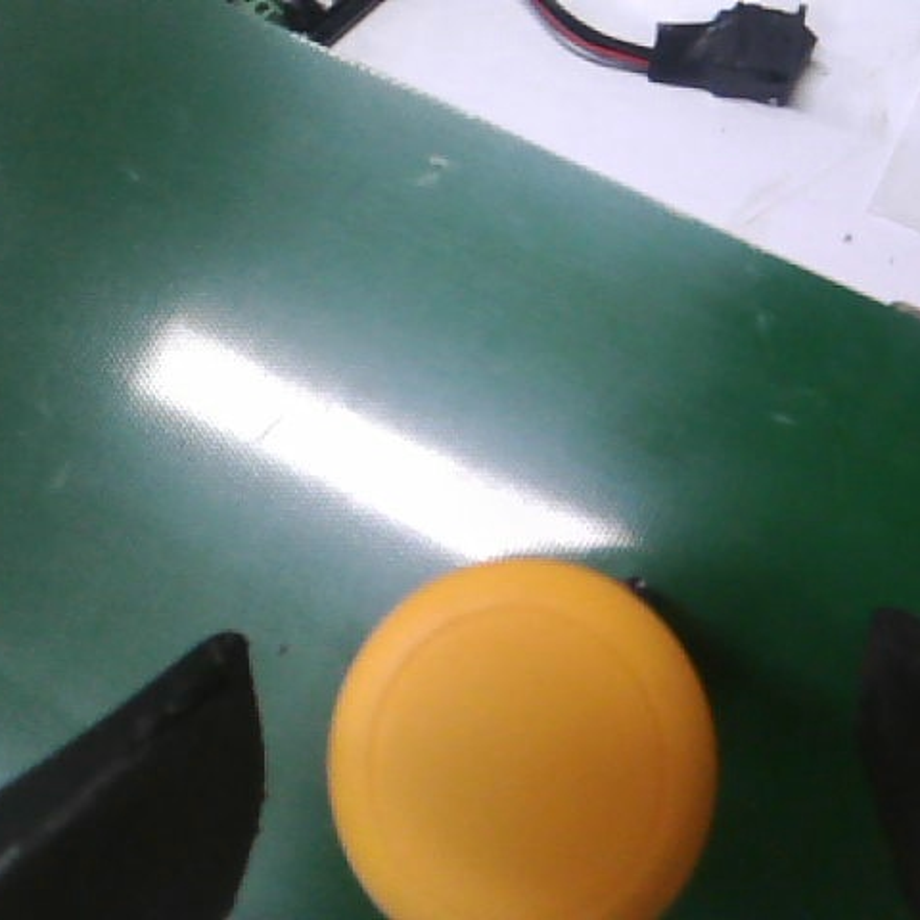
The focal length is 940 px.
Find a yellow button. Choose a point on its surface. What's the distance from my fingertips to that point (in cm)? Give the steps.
Where the fingertips would meet: at (574, 697), depth ≈ 11.7 cm
Yellow button: at (522, 738), depth ≈ 11.2 cm
Forward = object depth − fingertip depth = 11.2 − 11.7 = -0.5 cm
Right of the fingertips ≈ -0.6 cm
Down from the fingertips ≈ 0.4 cm
Total distance = √(forward² + right² + down²) = √((-0.5)² + (-0.6)² + 0.4²) = 0.9 cm
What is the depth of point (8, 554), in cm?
17.2
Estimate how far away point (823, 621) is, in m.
0.16
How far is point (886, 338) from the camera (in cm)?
17.1
